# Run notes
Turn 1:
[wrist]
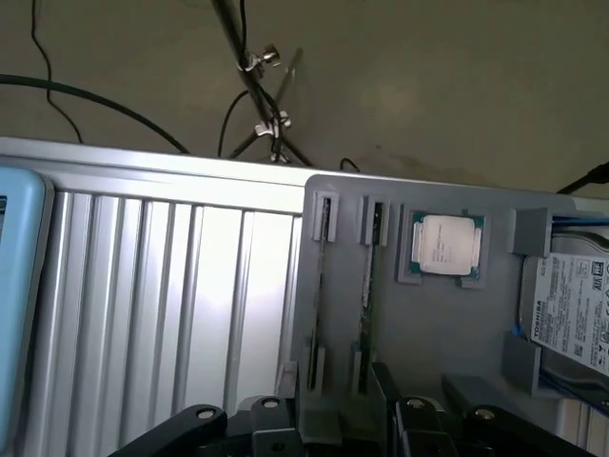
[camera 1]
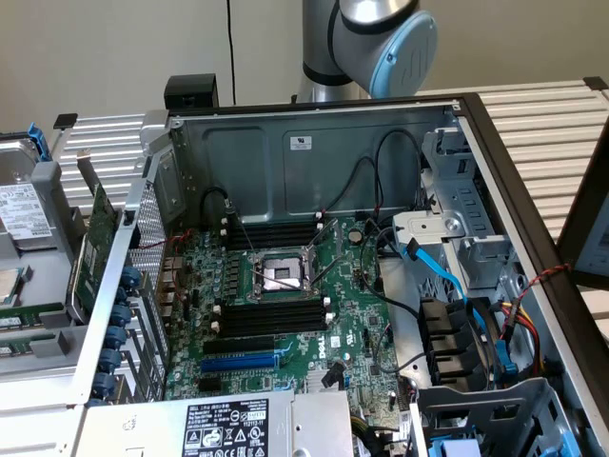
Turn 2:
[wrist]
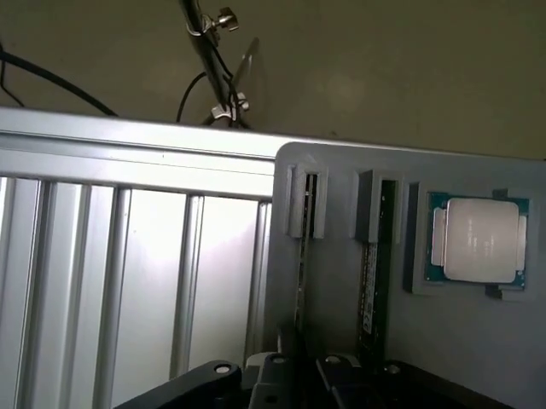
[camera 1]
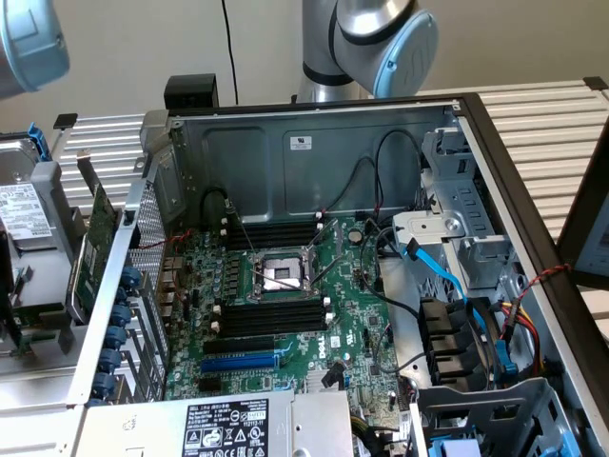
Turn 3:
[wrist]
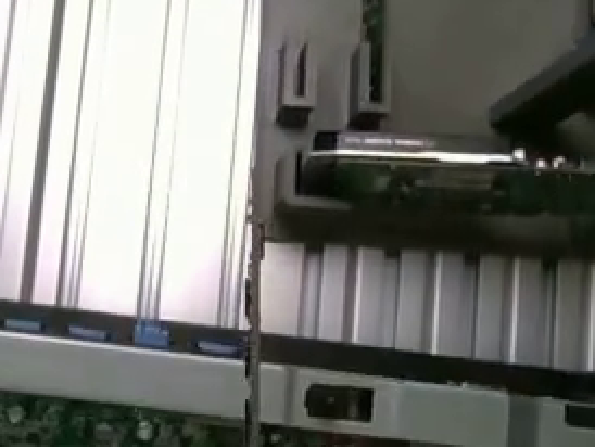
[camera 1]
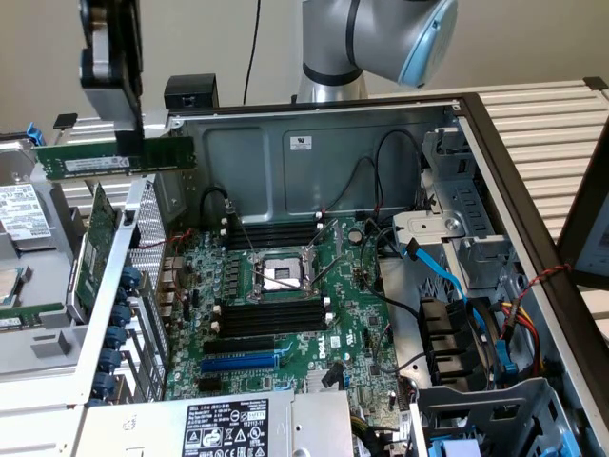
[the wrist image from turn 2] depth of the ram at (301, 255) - 173 mm
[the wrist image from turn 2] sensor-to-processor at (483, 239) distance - 168 mm
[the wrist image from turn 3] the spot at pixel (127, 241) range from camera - 412 mm
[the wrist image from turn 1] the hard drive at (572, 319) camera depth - 223 mm
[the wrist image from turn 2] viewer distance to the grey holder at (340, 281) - 178 mm
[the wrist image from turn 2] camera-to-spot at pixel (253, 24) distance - 1044 mm
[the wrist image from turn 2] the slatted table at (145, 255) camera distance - 183 mm
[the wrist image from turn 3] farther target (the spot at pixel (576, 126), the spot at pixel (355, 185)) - the spot at pixel (576, 126)
